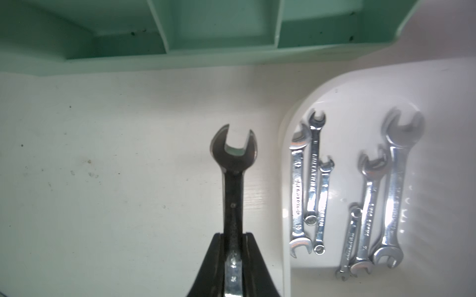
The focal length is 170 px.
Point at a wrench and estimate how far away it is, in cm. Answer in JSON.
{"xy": [402, 136], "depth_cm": 16.8}
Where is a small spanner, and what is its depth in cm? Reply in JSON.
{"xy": [374, 168], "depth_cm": 17.7}
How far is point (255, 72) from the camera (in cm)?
16.3
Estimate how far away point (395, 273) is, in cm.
19.7
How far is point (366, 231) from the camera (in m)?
0.194
